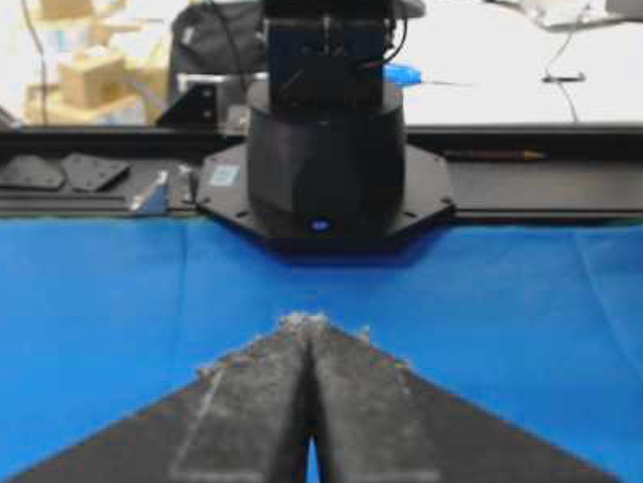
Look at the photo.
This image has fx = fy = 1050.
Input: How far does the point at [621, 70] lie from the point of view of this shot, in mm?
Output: 1300mm.
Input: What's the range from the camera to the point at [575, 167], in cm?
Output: 90.4cm.
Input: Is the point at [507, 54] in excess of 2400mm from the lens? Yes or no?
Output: No.
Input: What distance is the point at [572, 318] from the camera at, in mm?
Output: 691mm.
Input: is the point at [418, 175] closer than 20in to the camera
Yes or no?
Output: No.
